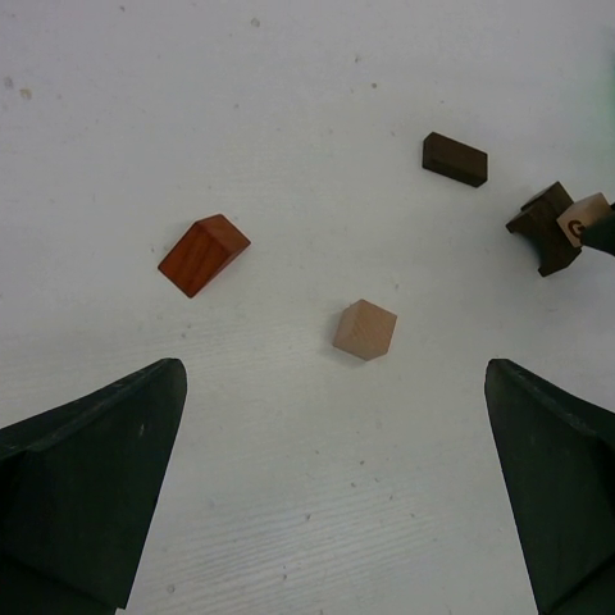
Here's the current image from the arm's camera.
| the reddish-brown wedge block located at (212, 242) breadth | 1.2 inches |
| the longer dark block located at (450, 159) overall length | 2.5 inches |
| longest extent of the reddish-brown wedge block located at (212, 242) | 2.2 inches |
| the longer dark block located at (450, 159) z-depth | 17.3 inches |
